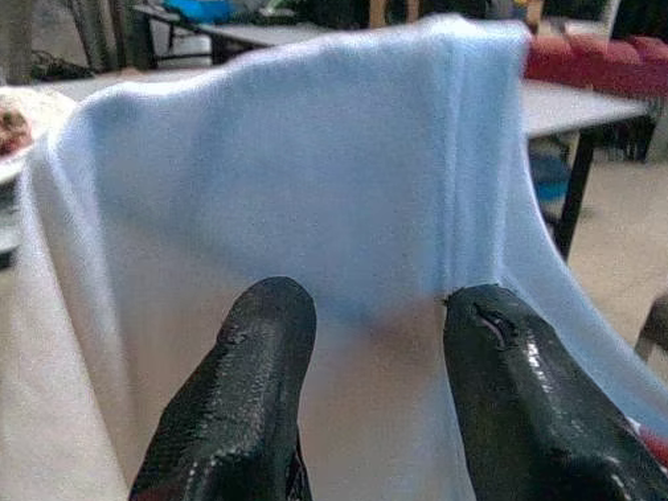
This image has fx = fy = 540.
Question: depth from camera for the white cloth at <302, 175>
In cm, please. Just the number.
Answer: 10

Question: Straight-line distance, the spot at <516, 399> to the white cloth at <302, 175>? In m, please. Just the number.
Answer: 0.06

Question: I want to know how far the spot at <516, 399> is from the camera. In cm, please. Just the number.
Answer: 7

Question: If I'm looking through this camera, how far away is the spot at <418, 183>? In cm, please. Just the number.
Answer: 10

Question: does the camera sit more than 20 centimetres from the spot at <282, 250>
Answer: No.

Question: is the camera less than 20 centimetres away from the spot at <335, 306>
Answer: Yes.

